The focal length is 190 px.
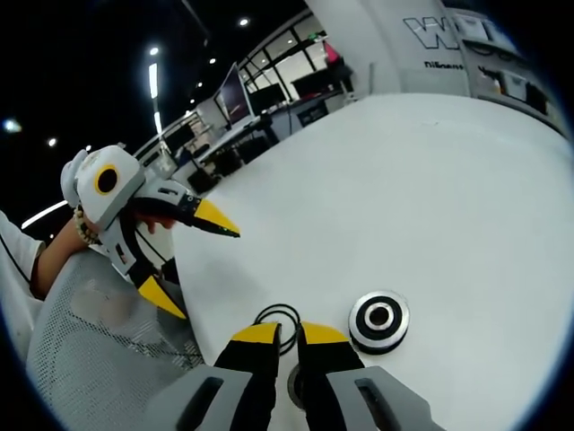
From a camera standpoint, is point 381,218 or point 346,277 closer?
point 346,277

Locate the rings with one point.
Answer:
[276,316]

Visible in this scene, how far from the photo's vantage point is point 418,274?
12.6 cm

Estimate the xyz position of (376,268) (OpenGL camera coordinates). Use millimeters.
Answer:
(76, -34, -150)

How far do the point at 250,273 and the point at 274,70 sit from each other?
13.181 ft

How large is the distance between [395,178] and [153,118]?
15.477ft

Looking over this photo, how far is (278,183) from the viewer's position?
0.362 meters

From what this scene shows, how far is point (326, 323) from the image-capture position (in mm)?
135

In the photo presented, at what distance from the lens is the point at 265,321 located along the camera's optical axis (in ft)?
0.517

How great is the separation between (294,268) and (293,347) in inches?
3.18

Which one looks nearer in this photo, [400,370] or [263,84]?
[400,370]

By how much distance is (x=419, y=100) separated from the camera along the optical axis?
0.491 m

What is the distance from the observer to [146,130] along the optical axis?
3.004 metres

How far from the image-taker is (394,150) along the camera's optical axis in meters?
0.279

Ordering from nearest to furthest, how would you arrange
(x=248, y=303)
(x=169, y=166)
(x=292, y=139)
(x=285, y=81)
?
1. (x=248, y=303)
2. (x=292, y=139)
3. (x=285, y=81)
4. (x=169, y=166)

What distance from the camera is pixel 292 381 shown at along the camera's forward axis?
0.095 meters

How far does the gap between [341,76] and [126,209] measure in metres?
2.464

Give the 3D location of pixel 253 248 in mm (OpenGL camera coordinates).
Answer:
(-47, -26, -245)
